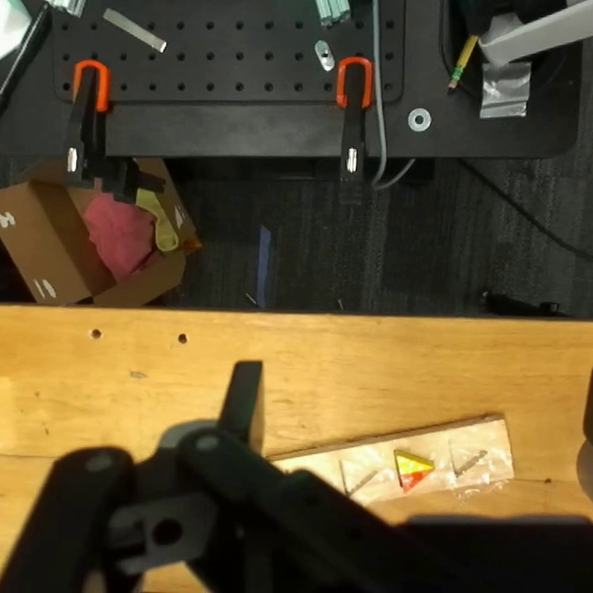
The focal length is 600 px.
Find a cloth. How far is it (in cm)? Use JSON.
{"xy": [119, 223], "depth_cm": 135.4}
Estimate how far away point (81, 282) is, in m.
1.238
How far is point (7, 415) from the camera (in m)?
0.561
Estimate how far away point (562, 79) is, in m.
0.509
